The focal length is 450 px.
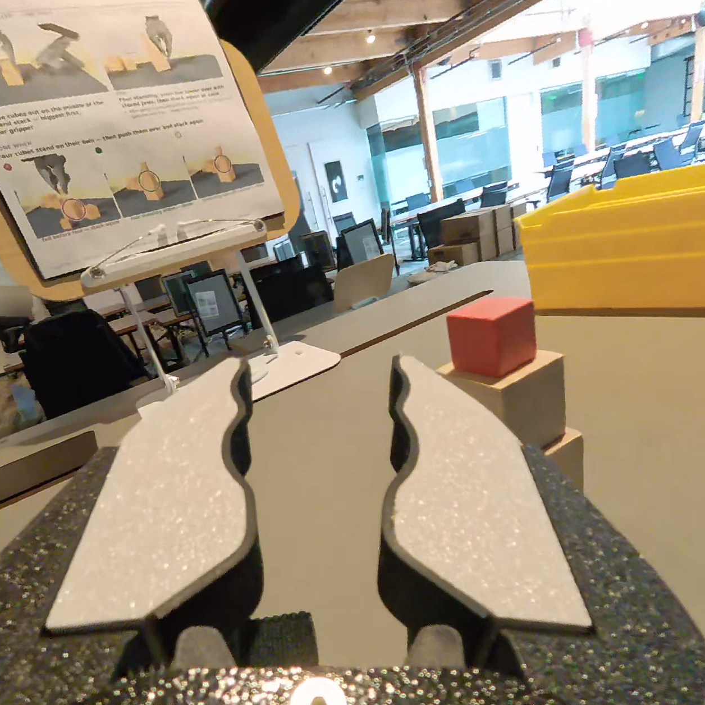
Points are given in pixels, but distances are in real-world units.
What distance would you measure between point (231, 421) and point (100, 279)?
45.0cm

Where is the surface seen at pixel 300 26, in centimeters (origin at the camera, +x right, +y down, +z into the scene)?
(-42.4, -247.5, 379.6)

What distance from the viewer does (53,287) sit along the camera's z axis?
45.9 cm

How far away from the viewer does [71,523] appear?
70mm

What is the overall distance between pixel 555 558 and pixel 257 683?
49 mm

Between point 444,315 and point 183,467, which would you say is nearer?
point 183,467

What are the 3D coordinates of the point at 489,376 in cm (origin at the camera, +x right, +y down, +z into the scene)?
(5.7, 1.2, 19.3)

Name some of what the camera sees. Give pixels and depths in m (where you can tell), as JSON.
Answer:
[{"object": "larger wooden cube", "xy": [565, 456]}, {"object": "plain wooden cube", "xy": [522, 401], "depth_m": 0.189}, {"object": "red cube", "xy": [491, 337], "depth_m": 0.185}, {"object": "yellow bin", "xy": [695, 242], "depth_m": 0.421}, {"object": "stand", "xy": [100, 97], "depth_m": 0.495}]

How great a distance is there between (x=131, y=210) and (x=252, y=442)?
30.3 cm

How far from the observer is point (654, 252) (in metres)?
0.442

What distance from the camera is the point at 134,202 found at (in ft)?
1.642

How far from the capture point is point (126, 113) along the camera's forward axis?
0.505 meters

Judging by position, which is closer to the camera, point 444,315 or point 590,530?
point 590,530

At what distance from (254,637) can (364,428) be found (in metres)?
0.193

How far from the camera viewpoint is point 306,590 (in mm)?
213

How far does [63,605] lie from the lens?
0.057 meters

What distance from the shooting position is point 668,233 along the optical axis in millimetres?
430
